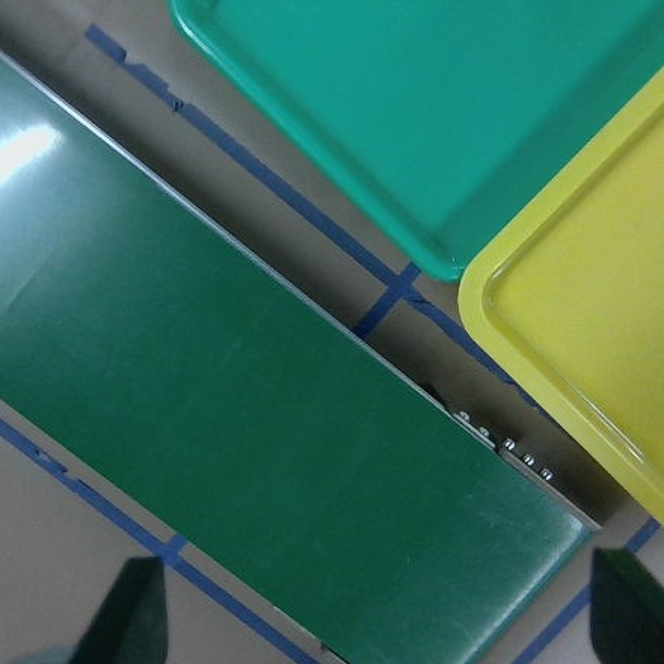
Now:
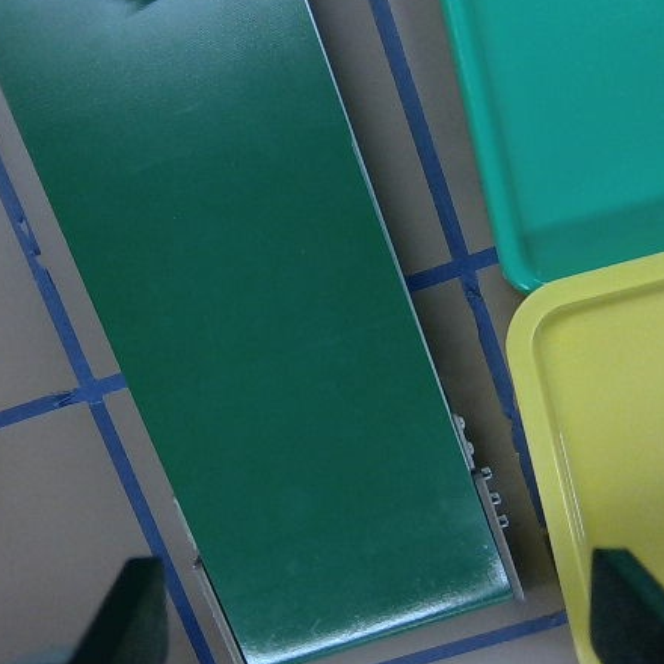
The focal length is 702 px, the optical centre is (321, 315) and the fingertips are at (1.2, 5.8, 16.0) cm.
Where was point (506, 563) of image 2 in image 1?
[570, 509]
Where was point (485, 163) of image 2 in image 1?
[362, 203]
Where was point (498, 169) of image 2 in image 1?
[376, 201]
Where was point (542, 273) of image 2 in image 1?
[458, 259]
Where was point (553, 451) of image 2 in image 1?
[560, 396]
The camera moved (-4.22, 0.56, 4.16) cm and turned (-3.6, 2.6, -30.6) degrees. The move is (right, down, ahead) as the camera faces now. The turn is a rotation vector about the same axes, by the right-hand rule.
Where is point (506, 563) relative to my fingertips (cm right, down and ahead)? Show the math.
Same point in image 1: (570, 509)
Lens distortion: small
Without the rotation = (570, 509) rotated by (3.6, -2.6, 30.6) degrees = (414, 550)
Shift in x = 414 - 506 = -92 px
Pixels from centre = 414 - 321 = 93 px
Depth = (focal length · move right - pixels from centre · move ahead) / shift = (702 · (-4.22) - 93 · 4.16) / (-92) = (-2962.44 - 386.88) / (-92) = -3349.32 / (-92) = 36.4 cm
Right of the camera = (x - centre x) · depth / focal length = (506 - 321) · 36.4 / 702 = 9.6 cm
Down from the camera = (y - centre y) · depth / focal length = (563 - 315) · 36.4 / 702 = 12.9 cm
From the fingertips = (right, down, depth) - fingertips = (9.6, 12.9, 36.4) - (1.2, 5.8, 16.0) = (8.4, 7.1, 20.4) cm
Between the fingers? no
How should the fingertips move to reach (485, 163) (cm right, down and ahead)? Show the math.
Same point in image 1: (362, 203)
Lens distortion: small
Without the rotation = (362, 203) rotated by (3.6, -2.6, 30.6) degrees = (395, 188)
Shift in x = 395 - 485 = -90 px
Pixels from centre = 395 - 321 = 74 px
Depth = (focal length · move right - pixels from centre · move ahead) / shift = (702 · (-4.22) - 74 · 4.16) / (-90) = (-2962.44 - 307.84) / (-90) = -3270.28 / (-90) = 36.3 cm
Right of the camera = (x - centre x) · depth / focal length = (485 - 321) · 36.3 / 702 = 8.5 cm
Down from the camera = (y - centre y) · depth / focal length = (163 - 315) · 36.3 / 702 = -7.9 cm
From the fingertips = (right, down, depth) - fingertips = (8.5, -7.9, 36.3) - (1.2, 5.8, 16.0) = (7.3, -13.7, 20.3) cm
Between the fingers? no
